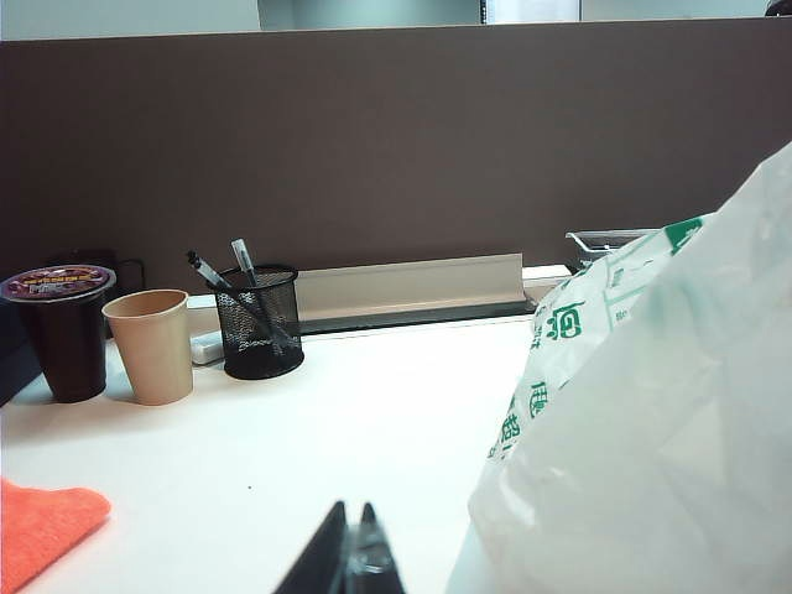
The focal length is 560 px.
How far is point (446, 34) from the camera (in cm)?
69.2
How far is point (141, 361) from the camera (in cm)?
51.0
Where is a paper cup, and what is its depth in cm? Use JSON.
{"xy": [147, 347], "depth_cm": 50.4}
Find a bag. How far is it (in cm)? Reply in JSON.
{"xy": [644, 421], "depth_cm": 24.0}
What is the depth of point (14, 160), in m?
0.668
